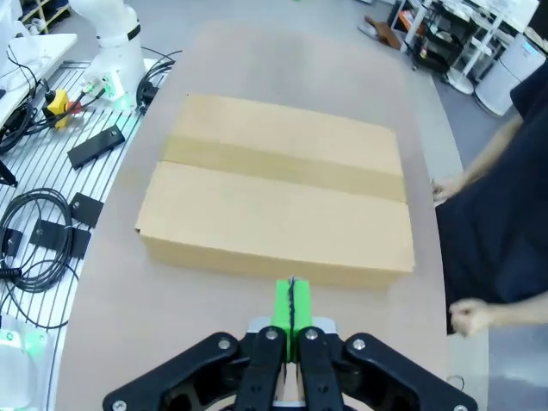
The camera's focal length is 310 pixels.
Which is further into the scene, point (302, 197) or point (400, 87)? Use a full sentence.
Answer:
Between point (400, 87) and point (302, 197), the one that lies farther from the camera is point (400, 87).
Point (77, 165): less than 130 cm from camera?
Answer:
yes
Estimate the camera's range to point (86, 382). In centimetres, please. Use a full sentence.
Answer:
Looking through the camera, point (86, 382) is about 32.0 cm away.
What's the depth to point (240, 298)? In centimetres, please. Use a full sentence.
Answer:
Looking through the camera, point (240, 298) is about 42.1 cm away.
Along the viewing direction, how far away is point (427, 265)? In centimetres, please. Use a full sentence.
Answer:
The distance from the camera to point (427, 265) is 49.3 cm.
Depth of point (295, 267) from the viewer? In centimetres, please. Use a full sentence.
Answer:
The picture puts point (295, 267) at a depth of 38.3 cm.
